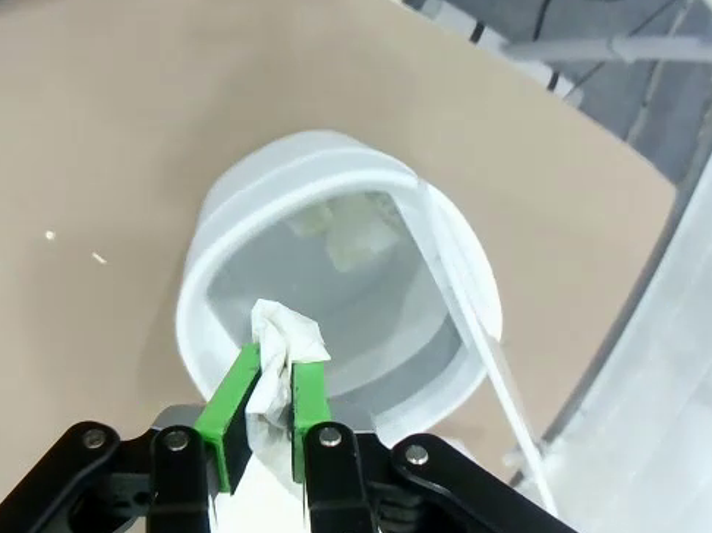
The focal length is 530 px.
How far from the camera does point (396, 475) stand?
100 mm

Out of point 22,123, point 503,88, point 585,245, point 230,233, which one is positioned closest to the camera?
point 230,233

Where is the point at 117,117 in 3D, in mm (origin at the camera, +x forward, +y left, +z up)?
(290, 142, 89)

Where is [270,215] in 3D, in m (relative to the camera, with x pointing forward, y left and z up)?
(0.195, 0.032, 0.019)

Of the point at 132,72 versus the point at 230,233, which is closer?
the point at 230,233

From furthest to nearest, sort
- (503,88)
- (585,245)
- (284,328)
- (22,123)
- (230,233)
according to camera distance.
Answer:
(585,245)
(503,88)
(22,123)
(230,233)
(284,328)

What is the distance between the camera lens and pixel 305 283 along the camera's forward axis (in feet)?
1.094

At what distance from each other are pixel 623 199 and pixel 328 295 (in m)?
0.249

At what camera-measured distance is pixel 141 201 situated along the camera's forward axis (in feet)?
1.020

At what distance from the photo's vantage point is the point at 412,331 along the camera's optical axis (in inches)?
12.00

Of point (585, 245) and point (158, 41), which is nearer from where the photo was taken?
point (158, 41)

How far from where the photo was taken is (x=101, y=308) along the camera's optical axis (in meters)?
0.330

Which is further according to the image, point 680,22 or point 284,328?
point 680,22

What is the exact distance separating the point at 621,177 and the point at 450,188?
15.2 centimetres

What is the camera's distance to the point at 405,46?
1.029 ft

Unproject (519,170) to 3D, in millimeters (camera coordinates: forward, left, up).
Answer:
(361, -116, 67)

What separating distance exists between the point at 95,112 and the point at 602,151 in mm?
356

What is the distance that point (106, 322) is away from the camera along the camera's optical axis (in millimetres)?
334

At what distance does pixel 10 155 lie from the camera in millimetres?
280

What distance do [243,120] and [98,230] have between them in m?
0.116

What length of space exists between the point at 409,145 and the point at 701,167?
4.986 ft

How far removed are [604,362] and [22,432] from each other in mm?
1585

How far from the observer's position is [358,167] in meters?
0.203
